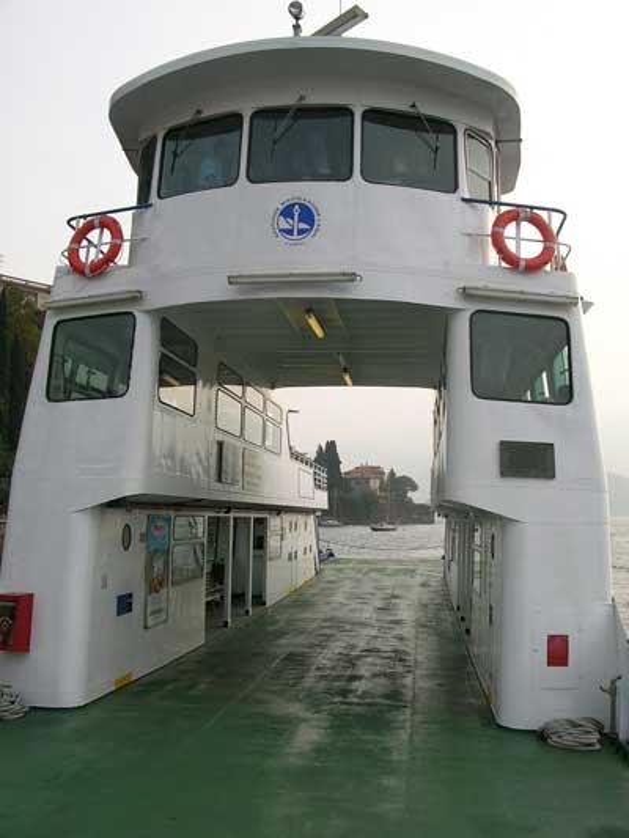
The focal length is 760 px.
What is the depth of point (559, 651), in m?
6.633
